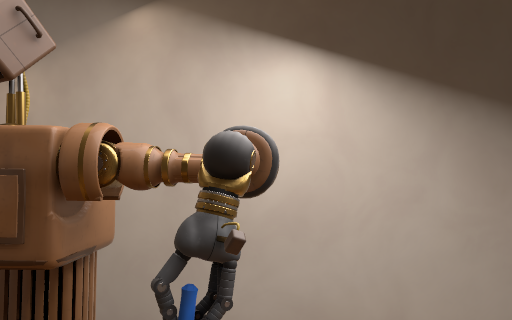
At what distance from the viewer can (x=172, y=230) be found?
5.659 feet

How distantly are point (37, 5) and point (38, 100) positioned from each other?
0.424 meters

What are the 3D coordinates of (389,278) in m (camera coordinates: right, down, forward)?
(0.564, 0.501, 1.695)

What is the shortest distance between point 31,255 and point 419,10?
5.597ft

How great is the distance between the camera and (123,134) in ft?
5.729

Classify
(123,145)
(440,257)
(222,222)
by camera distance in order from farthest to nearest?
1. (440,257)
2. (123,145)
3. (222,222)

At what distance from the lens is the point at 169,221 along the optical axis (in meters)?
1.727

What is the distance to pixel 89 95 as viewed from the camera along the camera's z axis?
1.756m

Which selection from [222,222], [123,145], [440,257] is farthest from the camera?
[440,257]

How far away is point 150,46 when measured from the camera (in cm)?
175.8

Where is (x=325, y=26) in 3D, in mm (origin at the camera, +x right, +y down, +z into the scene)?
(302, -581, 1743)

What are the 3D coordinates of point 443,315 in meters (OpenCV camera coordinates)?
(0.788, 0.653, 1.684)

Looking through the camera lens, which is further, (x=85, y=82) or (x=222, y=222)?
(x=85, y=82)

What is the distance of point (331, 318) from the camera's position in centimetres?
169.4

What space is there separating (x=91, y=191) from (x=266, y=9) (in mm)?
1206

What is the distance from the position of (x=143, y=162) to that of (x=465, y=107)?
142.4 centimetres

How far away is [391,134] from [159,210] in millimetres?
1049

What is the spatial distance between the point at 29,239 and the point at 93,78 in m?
1.047

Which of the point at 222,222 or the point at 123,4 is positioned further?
the point at 123,4

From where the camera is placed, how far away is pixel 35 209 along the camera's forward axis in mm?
885

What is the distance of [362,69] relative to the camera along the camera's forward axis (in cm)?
173.2

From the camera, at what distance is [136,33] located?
5.781 feet

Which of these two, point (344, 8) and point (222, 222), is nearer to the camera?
point (222, 222)
